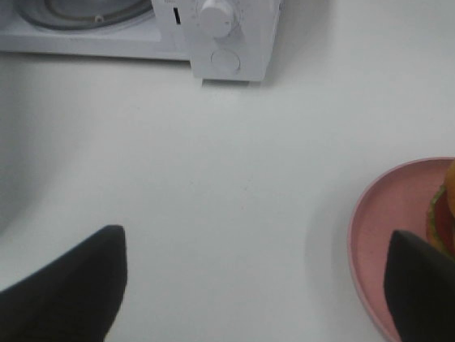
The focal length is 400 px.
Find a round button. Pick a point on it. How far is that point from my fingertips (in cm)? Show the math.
Where the fingertips would meet: at (260, 256), depth ~ 12.0 cm
Round button: at (216, 17), depth ~ 42.9 cm
Forward = object depth - fingertip depth = 42.9 - 12.0 = 30.9 cm
Right of the fingertips ~ -4.6 cm
Down from the fingertips ~ -17.2 cm
Total distance = sqrt(forward**2 + right**2 + down**2) = sqrt(30.9**2 + (-4.6)**2 + (-17.2)**2) = 35.7 cm
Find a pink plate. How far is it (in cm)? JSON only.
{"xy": [393, 202], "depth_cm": 37.4}
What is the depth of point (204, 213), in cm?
39.9
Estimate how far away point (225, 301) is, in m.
0.342
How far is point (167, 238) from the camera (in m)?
0.385
